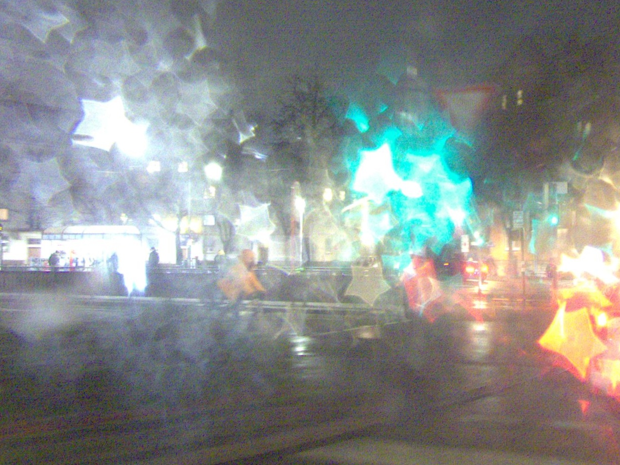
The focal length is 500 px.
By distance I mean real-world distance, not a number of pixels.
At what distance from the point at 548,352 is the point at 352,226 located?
4968cm

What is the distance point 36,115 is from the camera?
189 feet

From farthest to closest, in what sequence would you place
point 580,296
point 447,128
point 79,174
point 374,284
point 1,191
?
point 79,174 > point 1,191 > point 374,284 > point 447,128 > point 580,296

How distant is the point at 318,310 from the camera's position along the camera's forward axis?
13140mm

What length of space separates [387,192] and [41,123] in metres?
60.4

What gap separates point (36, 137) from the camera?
54.9 m

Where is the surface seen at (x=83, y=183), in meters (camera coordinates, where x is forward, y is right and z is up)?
(56.95, -25.37, 5.25)

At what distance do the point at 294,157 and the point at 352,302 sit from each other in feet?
87.3

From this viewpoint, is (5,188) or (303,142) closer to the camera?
(303,142)

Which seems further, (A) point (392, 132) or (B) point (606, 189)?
(B) point (606, 189)

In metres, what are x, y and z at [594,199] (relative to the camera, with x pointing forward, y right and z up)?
(34.88, 20.50, 2.32)

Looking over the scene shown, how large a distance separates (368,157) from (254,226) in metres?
30.1

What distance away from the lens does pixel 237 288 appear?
341 inches

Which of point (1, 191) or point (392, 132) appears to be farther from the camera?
point (1, 191)

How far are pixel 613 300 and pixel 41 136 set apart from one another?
200ft

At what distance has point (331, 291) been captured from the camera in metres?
13.6

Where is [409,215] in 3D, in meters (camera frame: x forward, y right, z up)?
(6.66, 1.35, 0.22)

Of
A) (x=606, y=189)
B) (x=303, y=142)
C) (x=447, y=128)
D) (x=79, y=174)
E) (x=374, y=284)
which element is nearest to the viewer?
(x=447, y=128)

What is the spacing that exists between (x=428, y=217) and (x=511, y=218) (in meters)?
15.1

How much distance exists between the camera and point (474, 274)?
33767 millimetres

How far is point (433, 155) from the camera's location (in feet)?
21.4

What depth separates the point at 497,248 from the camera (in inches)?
1477

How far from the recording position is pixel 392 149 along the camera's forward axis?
6734 mm
